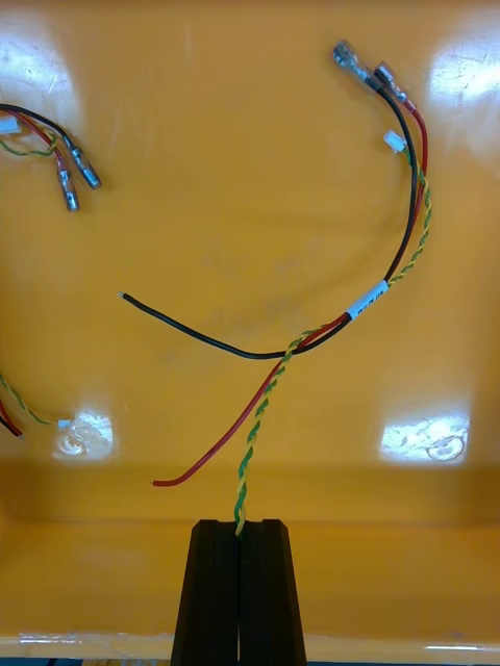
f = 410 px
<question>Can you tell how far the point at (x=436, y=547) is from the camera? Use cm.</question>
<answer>Roughly 23.1 cm from the viewpoint.</answer>
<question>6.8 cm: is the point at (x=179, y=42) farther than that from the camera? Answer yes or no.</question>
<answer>Yes</answer>
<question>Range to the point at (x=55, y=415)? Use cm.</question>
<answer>That's 21.8 cm.</answer>
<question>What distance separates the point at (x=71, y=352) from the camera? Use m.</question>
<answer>Roughly 0.204 m.</answer>
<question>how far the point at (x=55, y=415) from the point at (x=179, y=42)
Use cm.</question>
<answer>My estimate is 18.3 cm.</answer>
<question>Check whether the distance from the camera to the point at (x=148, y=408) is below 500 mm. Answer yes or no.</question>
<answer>Yes</answer>
